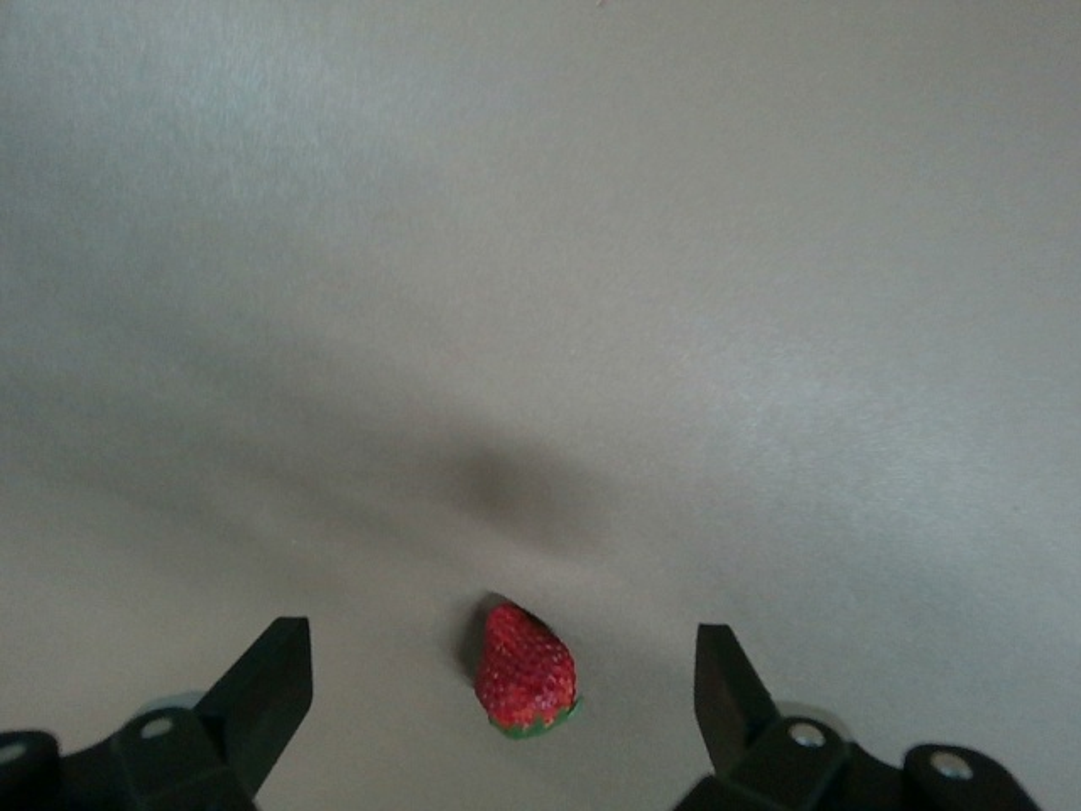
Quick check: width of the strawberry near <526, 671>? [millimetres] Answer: 34 mm
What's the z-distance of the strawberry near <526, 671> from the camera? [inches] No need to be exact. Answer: 8 in
